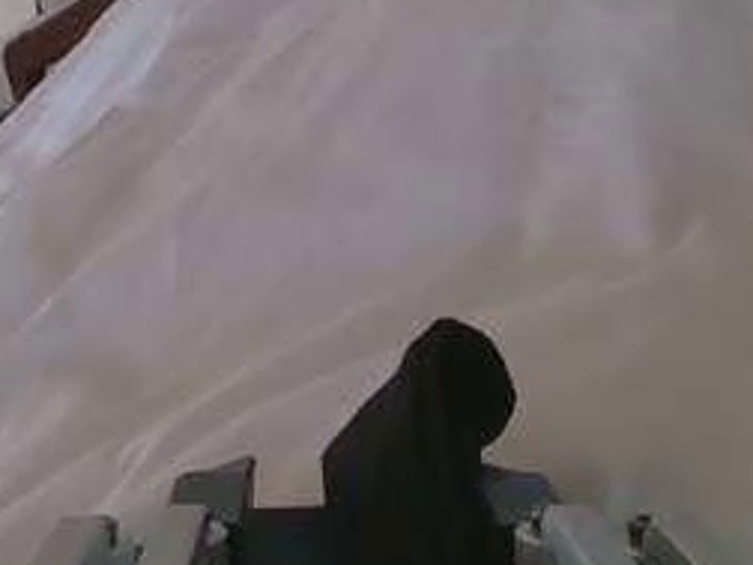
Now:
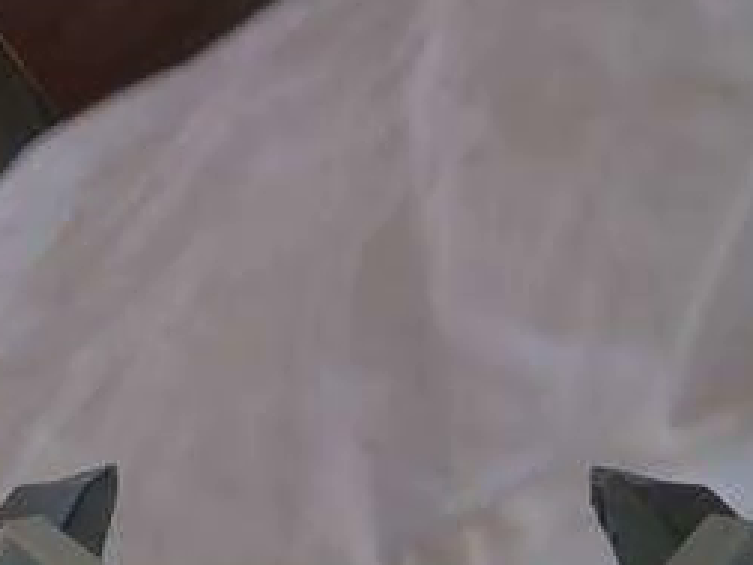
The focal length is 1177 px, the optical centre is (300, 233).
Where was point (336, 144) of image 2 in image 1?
out of view
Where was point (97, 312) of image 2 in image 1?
out of view
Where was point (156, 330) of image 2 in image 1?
out of view
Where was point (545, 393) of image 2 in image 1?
out of view
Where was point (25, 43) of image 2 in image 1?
out of view
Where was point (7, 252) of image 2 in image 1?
out of view
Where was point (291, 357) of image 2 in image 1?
out of view
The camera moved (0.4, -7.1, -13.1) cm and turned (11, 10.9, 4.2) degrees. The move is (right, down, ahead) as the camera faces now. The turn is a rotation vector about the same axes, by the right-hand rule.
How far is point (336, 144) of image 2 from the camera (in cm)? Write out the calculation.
In image 1: out of view, so can't triangulate
Estimated depth ≈ 84.8 cm
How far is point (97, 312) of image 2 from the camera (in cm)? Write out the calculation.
In image 1: out of view, so can't triangulate
Estimated depth ≈ 84.8 cm
